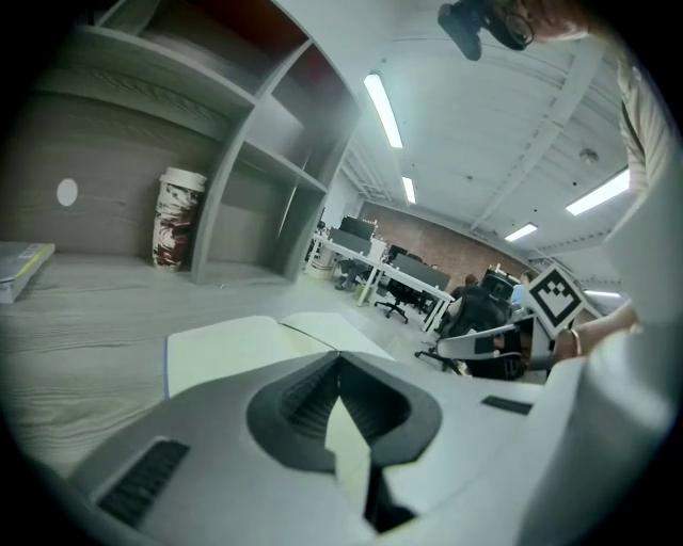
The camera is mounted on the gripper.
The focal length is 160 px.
Question: How far back from the lens is the spot at pixel (383, 261)? Reply in plain English.
Answer: Along the camera's viewing axis, the spot at pixel (383, 261) is 240.8cm out.

Question: Compute the depth of the spot at pixel (306, 163) in camera coordinates. Reply in plain English.
Answer: The distance between the camera and the spot at pixel (306, 163) comes out to 44.0cm.

Question: The spot at pixel (426, 187): more than 200cm from the lens or not?
Answer: Yes

Question: Which lies at the greater depth: the spot at pixel (314, 262) or the spot at pixel (247, 227)? Reply in plain English.
Answer: Comparing how far the spot at pixel (314, 262) and the spot at pixel (247, 227) are from the camera, the farther is the spot at pixel (314, 262).

Question: Camera distance of the spot at pixel (329, 177)? Reply in plain English.
Answer: Looking through the camera, the spot at pixel (329, 177) is about 40.0cm away.

